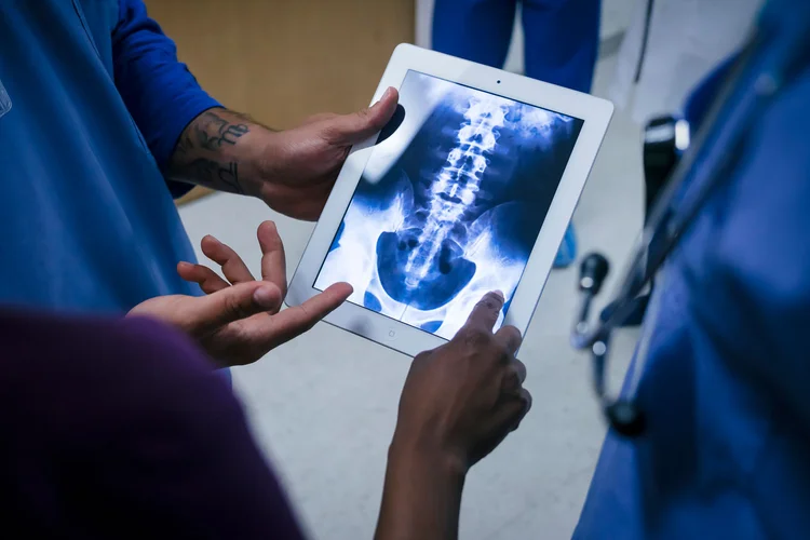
Depth to the white tablet at (453, 200), please. Tell me briefly. -> Seen from the camera, the white tablet at (453, 200) lies at a depth of 78 cm.
More than 100 cm between the camera and pixel (399, 189)? (yes/no) -> no
Tell me which of pixel (507, 252) and pixel (468, 440) sits nearer to the lens. Tell me briefly. -> For pixel (507, 252) versus pixel (468, 440), closer to the camera is pixel (468, 440).
